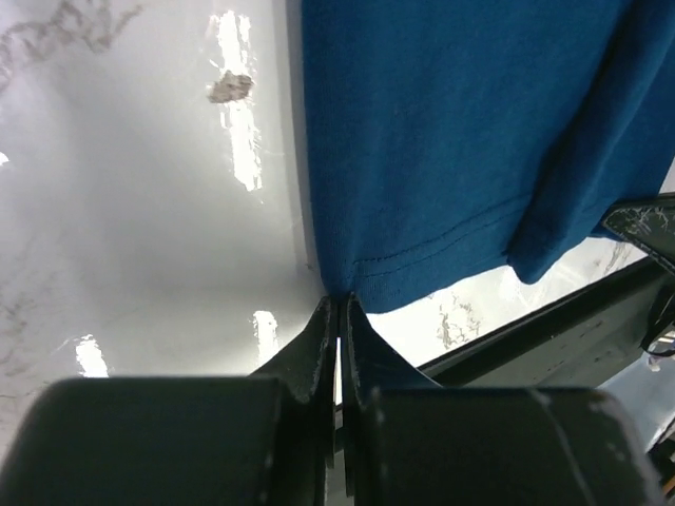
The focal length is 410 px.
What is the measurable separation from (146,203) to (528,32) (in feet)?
0.43

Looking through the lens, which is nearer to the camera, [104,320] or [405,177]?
[104,320]

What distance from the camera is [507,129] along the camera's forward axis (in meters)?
0.16

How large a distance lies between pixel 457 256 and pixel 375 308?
0.04 m

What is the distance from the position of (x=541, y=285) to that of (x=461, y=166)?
0.12m

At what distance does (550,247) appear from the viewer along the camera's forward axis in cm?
18.9

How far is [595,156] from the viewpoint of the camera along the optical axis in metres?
0.17

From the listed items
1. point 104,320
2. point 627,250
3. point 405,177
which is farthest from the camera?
point 627,250

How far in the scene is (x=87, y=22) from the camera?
0.08m

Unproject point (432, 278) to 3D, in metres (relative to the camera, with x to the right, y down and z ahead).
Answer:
(0.038, 0.010, 0.174)

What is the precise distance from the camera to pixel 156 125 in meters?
0.09

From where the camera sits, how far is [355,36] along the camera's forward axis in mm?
105

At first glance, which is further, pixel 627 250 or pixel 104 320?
pixel 627 250

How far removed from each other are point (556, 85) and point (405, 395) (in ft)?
0.54

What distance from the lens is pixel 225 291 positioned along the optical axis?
0.414ft

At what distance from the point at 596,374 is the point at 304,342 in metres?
0.37

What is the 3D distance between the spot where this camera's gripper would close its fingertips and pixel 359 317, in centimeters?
3.1

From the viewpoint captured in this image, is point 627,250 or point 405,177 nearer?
point 405,177

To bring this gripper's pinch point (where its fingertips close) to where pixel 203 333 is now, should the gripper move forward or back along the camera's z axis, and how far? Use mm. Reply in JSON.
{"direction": "back", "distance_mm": 20}

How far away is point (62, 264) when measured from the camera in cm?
9.8

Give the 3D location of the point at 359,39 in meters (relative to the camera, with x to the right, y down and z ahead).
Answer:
(0.004, -0.055, 0.105)

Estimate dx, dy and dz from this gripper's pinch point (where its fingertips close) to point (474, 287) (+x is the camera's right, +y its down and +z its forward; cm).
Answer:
(6.5, -0.3, 4.9)

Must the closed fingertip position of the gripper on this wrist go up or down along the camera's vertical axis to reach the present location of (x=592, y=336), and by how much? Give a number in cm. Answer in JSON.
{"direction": "down", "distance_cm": 4.5}

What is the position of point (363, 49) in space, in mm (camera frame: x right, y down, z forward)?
(5, -54, 107)

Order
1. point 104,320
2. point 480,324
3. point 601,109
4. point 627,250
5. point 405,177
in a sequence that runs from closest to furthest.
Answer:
point 104,320
point 405,177
point 601,109
point 480,324
point 627,250

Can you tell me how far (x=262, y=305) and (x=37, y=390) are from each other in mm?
65

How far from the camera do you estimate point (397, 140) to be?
0.428ft
